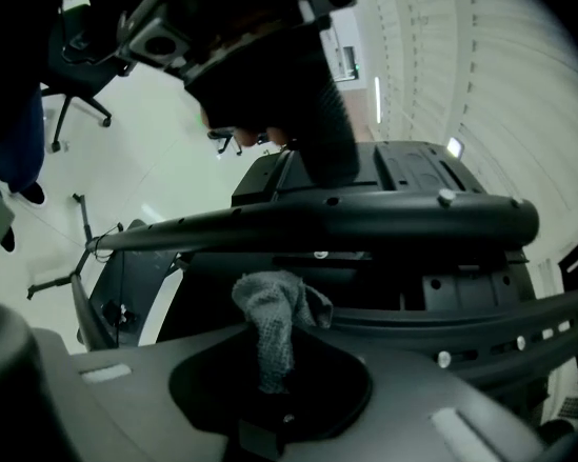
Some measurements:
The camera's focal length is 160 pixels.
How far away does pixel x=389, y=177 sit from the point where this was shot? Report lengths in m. Maybe 0.211 meters.
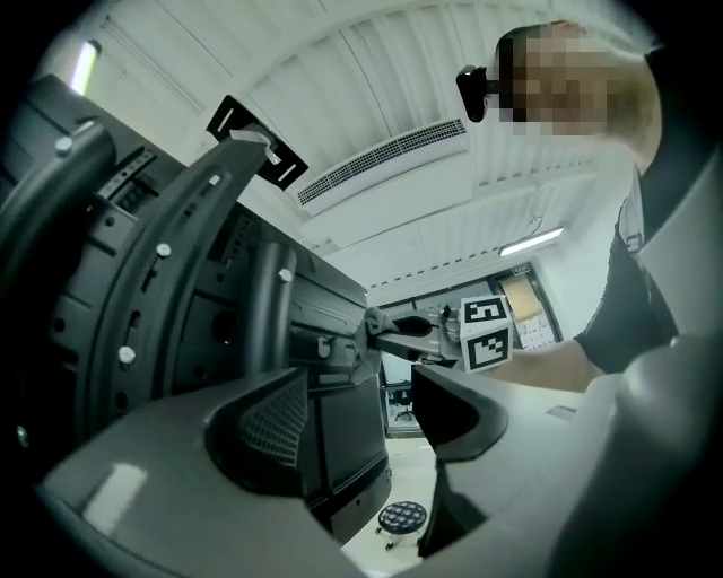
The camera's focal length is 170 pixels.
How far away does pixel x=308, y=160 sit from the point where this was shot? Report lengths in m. Maybe 1.234 meters.
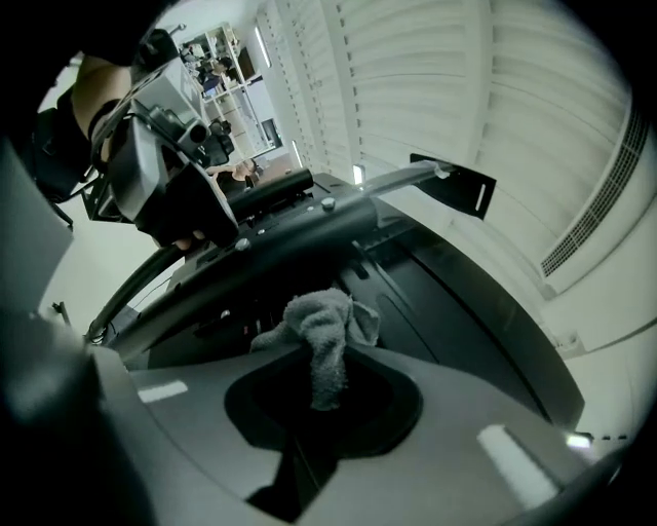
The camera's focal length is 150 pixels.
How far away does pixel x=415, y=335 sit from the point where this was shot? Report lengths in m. Maybe 0.102 meters.
